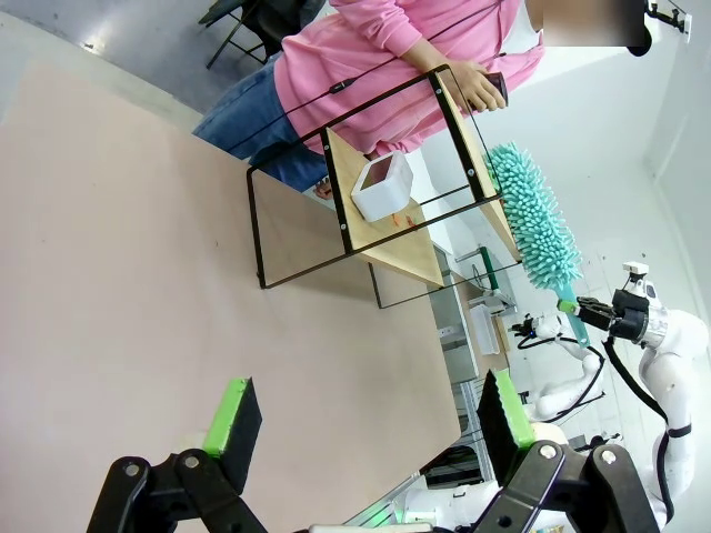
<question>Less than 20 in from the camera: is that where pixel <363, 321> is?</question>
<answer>Nope</answer>
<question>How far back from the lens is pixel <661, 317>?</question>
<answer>23.7 in</answer>
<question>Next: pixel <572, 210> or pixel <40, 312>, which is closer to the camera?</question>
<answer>Pixel <40, 312></answer>
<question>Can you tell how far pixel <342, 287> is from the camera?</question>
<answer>31.1 in</answer>
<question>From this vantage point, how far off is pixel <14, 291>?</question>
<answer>9.5 in</answer>
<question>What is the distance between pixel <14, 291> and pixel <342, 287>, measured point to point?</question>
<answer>23.6 in</answer>
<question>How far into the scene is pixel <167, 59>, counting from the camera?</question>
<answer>56.6 in</answer>
